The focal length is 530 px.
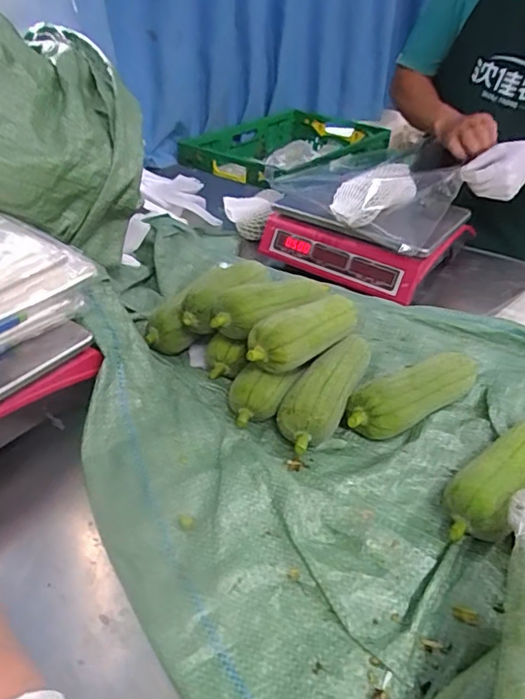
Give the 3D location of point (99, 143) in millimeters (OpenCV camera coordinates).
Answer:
(-198, -251, 640)

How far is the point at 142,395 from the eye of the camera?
630 millimetres

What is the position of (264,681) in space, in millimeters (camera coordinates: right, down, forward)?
(1, 255, 405)

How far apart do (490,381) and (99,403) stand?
498 millimetres

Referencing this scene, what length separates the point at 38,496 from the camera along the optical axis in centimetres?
53.6

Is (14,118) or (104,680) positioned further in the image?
(14,118)

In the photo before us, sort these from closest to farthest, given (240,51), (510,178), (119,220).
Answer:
(119,220) → (510,178) → (240,51)

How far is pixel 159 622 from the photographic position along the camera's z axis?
1.424ft

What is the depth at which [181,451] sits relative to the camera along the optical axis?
1.881 ft

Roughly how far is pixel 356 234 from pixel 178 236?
1.024ft

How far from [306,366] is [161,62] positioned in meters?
0.995

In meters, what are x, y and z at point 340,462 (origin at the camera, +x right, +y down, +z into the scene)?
(0.086, 0.125, 0.583)

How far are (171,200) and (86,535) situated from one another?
0.824 m

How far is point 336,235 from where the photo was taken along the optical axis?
898 mm

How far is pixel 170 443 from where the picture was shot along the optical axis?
1.902 feet

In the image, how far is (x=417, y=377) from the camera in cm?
61.9

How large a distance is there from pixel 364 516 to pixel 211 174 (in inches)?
46.25

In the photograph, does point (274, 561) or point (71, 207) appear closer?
point (274, 561)

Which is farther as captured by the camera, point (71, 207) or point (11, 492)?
point (71, 207)

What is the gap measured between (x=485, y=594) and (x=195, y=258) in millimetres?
642

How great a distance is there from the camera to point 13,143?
22.71 inches

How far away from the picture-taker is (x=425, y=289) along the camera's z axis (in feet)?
3.137

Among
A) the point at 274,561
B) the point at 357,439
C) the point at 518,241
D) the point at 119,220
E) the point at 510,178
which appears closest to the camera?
the point at 274,561
